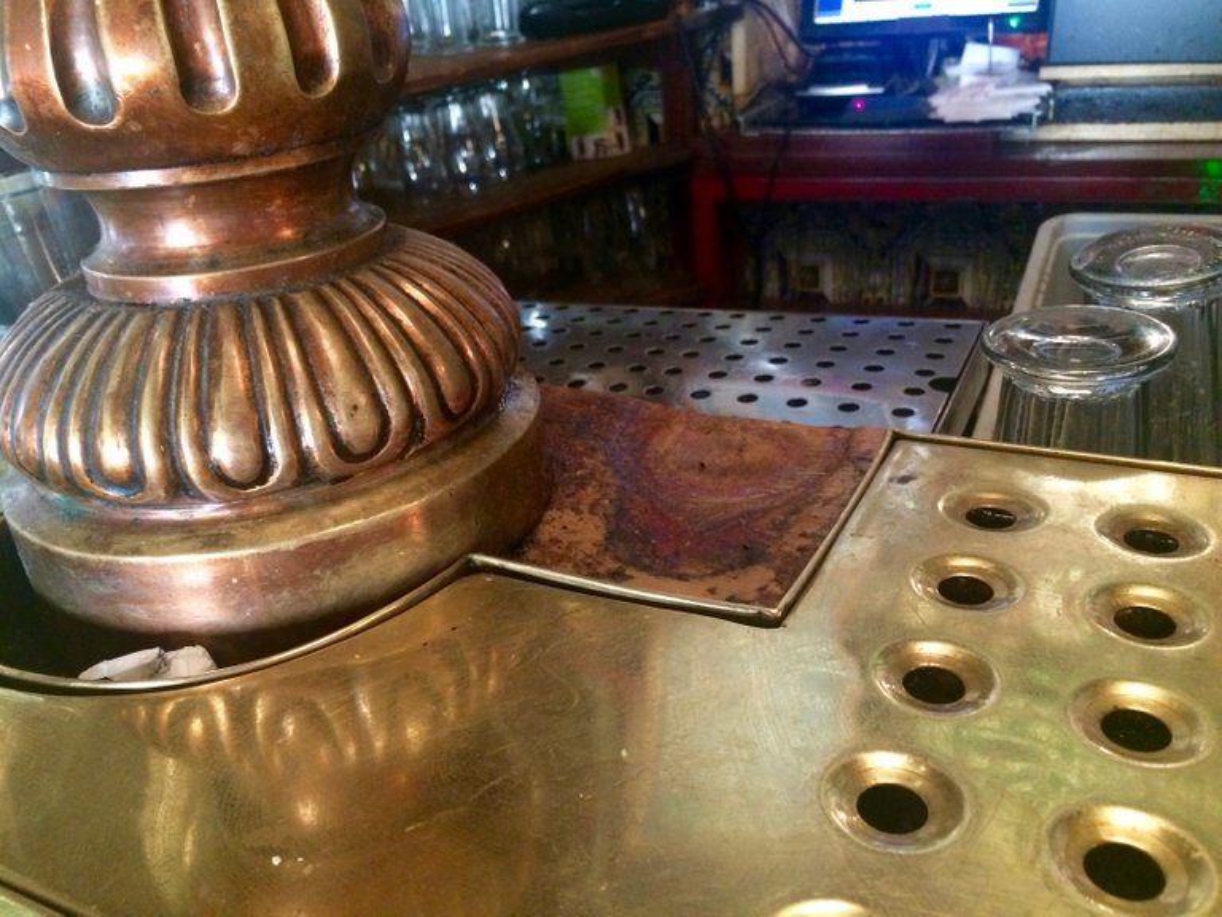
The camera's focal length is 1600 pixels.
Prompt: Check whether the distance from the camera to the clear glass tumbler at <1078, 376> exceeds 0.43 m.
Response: yes

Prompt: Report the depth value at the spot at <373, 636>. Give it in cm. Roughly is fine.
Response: I'd estimate 51 cm.

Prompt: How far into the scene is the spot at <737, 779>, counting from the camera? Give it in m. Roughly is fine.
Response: Its depth is about 0.45 m.

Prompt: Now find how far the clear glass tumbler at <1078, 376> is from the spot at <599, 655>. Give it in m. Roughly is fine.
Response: Looks like 0.21 m.

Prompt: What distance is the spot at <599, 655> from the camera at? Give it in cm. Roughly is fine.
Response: It's about 49 cm away.

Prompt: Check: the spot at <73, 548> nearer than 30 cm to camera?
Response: no

